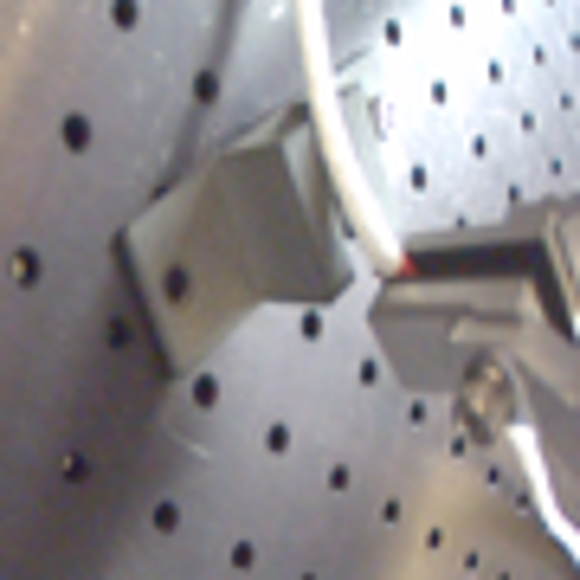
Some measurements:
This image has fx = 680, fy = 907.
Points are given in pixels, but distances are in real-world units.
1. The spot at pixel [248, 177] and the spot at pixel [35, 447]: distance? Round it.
0.06 metres
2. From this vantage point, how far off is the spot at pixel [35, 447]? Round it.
0.13 metres
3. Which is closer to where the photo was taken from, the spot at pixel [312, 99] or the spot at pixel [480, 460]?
the spot at pixel [312, 99]
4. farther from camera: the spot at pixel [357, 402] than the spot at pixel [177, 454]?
yes
